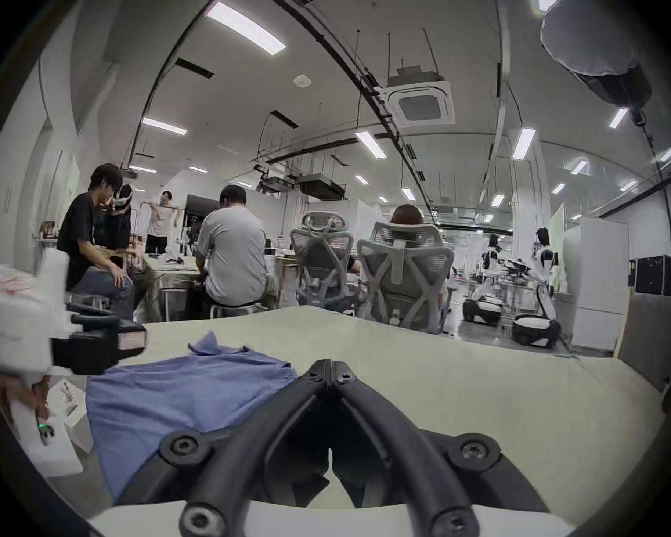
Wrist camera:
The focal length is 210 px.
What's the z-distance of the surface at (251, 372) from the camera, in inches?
18.3 in
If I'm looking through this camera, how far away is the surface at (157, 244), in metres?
2.875 m
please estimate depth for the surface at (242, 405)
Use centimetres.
33.8 cm
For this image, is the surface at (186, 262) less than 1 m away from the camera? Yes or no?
No
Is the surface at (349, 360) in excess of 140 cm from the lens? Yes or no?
No
